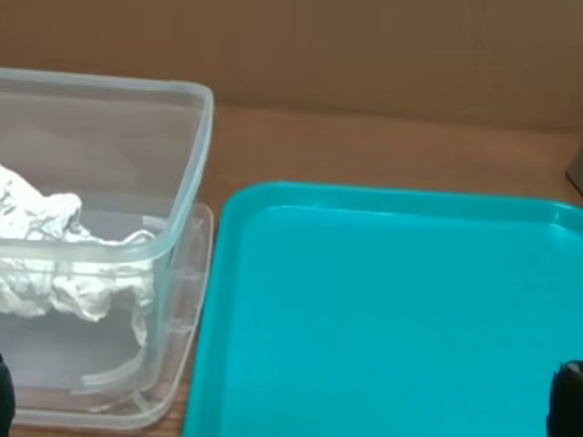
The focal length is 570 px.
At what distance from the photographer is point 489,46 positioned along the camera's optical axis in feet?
1.90

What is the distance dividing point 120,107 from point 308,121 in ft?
0.84

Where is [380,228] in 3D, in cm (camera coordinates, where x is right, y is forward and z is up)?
(6.7, 43.2, -0.7)

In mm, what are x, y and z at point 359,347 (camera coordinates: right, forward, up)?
(39, 331, -73)

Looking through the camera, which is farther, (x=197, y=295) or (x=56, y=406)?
(x=197, y=295)

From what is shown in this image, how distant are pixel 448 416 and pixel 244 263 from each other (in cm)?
15.9

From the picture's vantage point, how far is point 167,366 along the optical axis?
0.989 ft

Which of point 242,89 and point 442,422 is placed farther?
point 242,89

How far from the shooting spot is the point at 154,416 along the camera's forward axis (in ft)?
0.90

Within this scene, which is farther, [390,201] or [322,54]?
[322,54]

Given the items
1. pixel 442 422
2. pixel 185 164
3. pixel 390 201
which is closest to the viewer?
pixel 442 422

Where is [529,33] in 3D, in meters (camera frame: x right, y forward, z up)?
(0.244, 0.569, 0.189)

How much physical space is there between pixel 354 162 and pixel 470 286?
7.06 inches

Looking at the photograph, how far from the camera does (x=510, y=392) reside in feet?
1.02

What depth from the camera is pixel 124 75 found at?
0.60m

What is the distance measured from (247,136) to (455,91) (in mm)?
234

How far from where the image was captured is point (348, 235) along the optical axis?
420mm

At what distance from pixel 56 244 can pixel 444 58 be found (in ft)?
1.55

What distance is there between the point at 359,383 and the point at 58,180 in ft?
0.85

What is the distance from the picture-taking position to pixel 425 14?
0.56 m

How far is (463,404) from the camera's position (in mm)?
303

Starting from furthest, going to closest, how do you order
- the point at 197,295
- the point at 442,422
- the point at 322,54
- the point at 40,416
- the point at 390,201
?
the point at 322,54 > the point at 390,201 > the point at 197,295 > the point at 442,422 > the point at 40,416

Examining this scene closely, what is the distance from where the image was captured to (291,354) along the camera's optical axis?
323 mm
